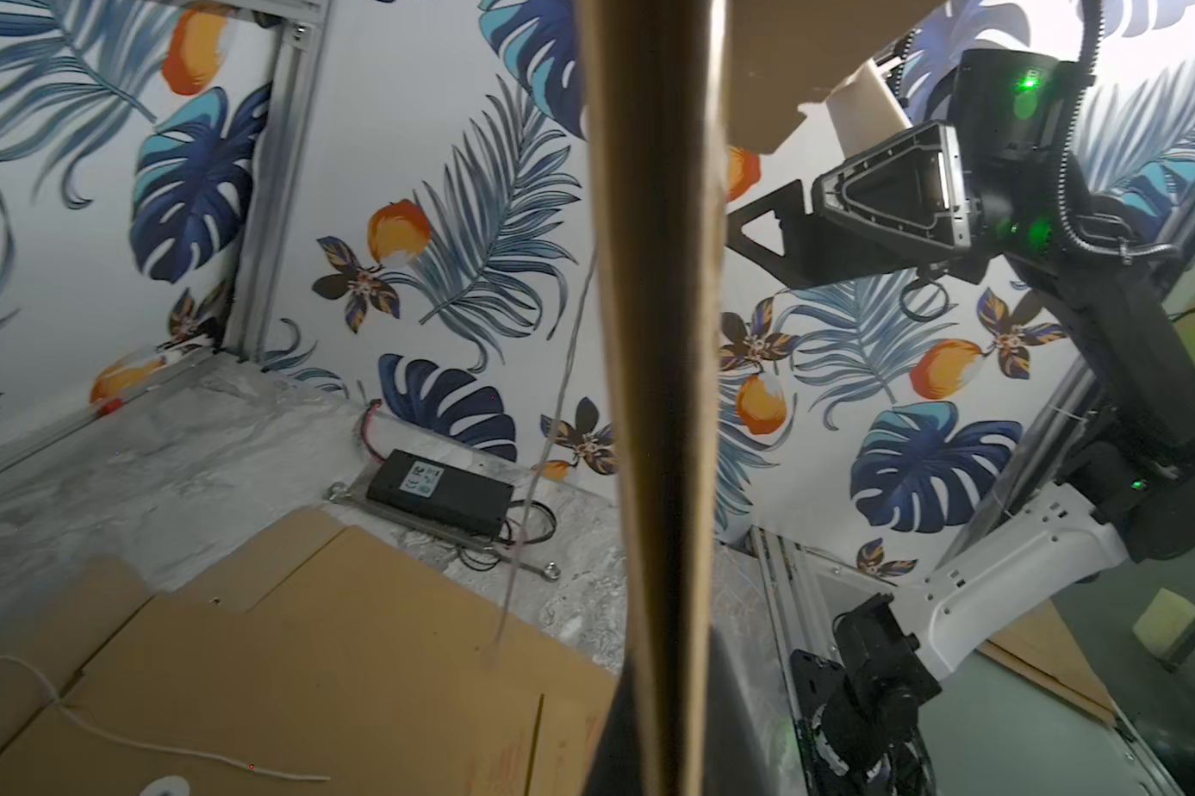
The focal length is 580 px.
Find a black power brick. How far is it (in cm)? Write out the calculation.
Pixel: (457, 498)
Endpoints: (376, 473), (506, 513)
Size in pixels = √((506 − 376)² + (513 − 473)²) = 136 px
Real size ≈ 13.9 cm
Depth = focal length × real size / size in pixels = 580 × 13.9 / 136 = 59.3 cm
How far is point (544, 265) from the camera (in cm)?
73.7
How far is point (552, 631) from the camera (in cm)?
56.0
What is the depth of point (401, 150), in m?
0.692
